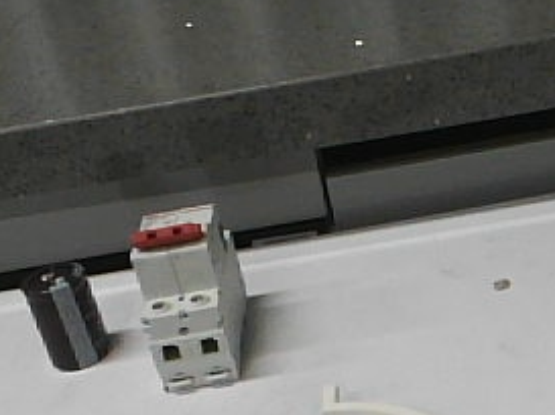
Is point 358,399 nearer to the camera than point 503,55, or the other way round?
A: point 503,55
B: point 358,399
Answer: B
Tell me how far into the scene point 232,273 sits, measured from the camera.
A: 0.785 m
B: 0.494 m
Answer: B
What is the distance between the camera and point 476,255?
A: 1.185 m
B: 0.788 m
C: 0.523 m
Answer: C
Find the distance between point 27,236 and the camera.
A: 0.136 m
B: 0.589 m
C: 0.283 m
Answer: B
